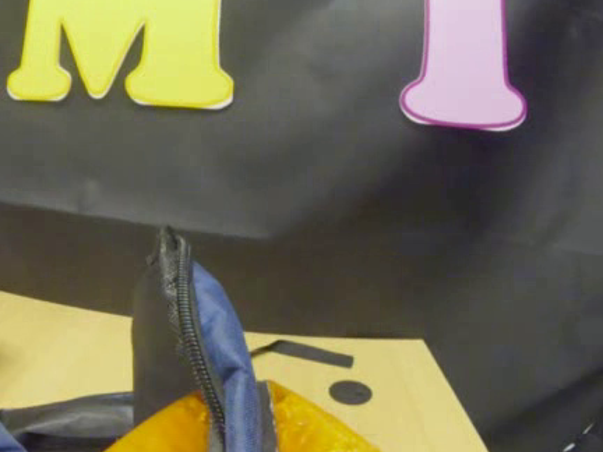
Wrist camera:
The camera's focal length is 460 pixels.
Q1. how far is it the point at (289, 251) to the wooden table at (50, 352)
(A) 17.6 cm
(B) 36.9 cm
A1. (B)

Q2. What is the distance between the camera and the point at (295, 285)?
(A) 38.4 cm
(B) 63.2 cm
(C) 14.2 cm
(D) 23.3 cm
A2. (B)

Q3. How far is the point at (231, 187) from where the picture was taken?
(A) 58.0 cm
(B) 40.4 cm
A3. (A)

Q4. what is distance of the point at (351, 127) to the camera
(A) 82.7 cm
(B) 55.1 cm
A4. (B)

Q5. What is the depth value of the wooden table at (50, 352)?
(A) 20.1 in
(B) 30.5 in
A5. (A)

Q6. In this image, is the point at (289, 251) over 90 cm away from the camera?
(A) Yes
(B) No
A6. (B)

